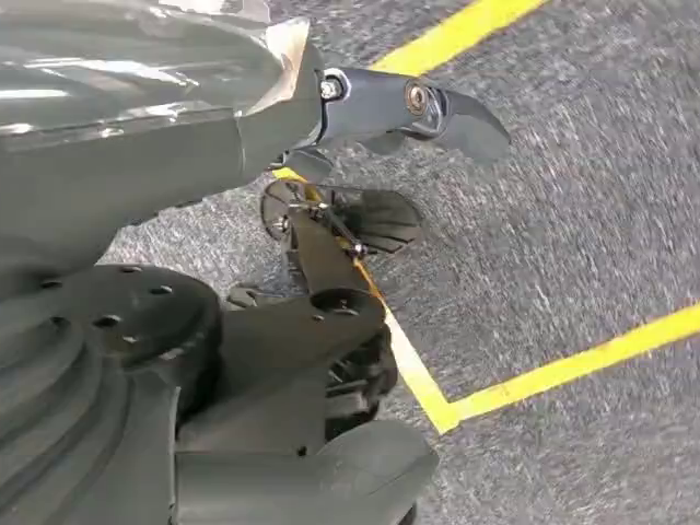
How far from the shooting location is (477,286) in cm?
59.0

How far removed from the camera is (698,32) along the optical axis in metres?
0.450

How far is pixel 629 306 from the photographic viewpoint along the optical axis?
0.566m

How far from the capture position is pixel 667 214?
0.519m

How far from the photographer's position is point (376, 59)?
51.5 centimetres

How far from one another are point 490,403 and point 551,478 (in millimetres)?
166

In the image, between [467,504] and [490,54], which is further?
[467,504]

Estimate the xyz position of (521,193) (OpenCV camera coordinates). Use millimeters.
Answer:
(200, -81, 539)

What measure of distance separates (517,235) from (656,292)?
0.190 meters

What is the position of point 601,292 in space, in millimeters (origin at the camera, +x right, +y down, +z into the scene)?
(314, 37, 566)

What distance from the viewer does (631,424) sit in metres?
0.626

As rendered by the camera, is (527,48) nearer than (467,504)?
Yes

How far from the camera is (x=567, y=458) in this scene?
66.4cm

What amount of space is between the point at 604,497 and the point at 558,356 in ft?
0.867

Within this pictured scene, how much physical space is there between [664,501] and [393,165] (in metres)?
0.643

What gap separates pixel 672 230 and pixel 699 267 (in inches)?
2.46

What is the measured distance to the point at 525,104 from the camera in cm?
50.4

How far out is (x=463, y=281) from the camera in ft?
1.939

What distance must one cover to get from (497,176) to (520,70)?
0.379 feet

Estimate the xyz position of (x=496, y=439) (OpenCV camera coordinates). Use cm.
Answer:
(21.2, 25.6, 66.9)
